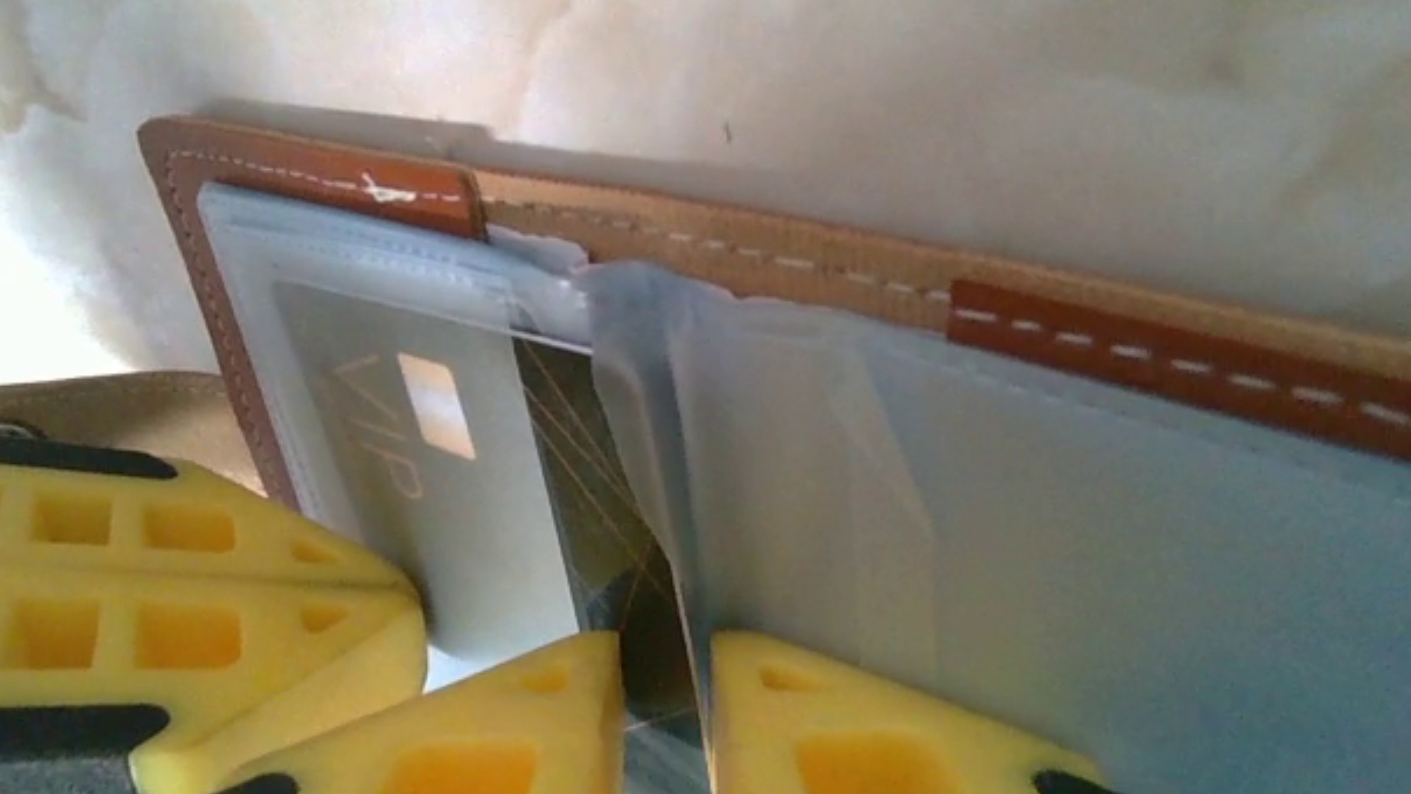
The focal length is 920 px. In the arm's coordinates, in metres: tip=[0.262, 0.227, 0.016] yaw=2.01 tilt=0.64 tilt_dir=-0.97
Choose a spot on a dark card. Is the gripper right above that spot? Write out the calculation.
Dark card: pixel (606, 505)
Where the gripper would land: (676, 666)
Error right in the picture ≈ -0.009 m
Error up in the picture ≈ 0.016 m
Picture right, in the arm's axes = (cos(yaw), sin(yaw)) = (cos(2.01), sin(2.01)) = (-0.425, 0.905)
Picture up, in the arm's axes = (-sin(yaw), cos(yaw)) = (-0.905, -0.425)
Move = error right × picture right + error up × picture up = -0.009 × (-0.425, 0.905) + 0.016 × (-0.905, -0.425) = (-0.011, -0.015) m
Goal = tip + move = (0.262, 0.227) + (-0.011, -0.015) = (0.251, 0.212) m
Distance to move = √((-0.011)² + (-0.015)²) = 0.019 m
Lined up (within 0.02 m)? 0.019 < 0.02, so yes
